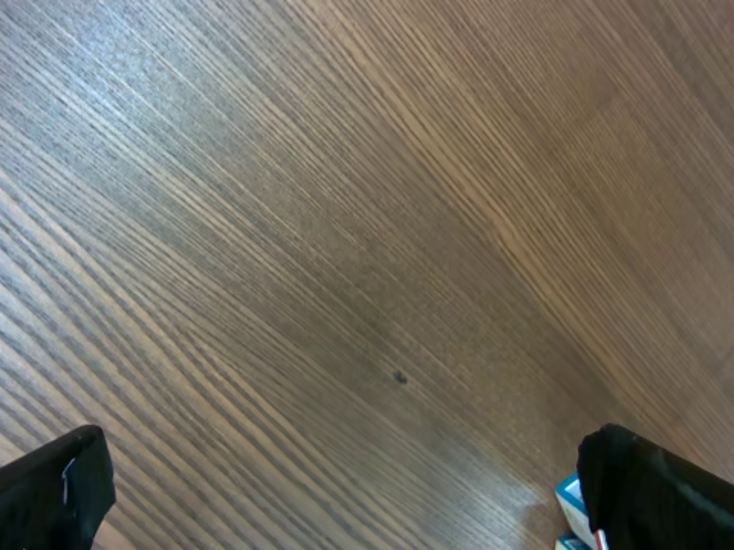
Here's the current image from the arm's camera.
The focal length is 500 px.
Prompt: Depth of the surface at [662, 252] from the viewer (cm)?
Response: ~26.3 cm

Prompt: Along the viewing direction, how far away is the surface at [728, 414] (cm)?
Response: ~29.1 cm

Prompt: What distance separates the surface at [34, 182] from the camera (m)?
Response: ~0.175 m

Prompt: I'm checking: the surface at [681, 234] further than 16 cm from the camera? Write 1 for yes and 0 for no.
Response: 1

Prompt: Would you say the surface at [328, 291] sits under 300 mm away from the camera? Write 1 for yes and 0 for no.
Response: 1

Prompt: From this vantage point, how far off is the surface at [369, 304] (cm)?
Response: ~21.7 cm

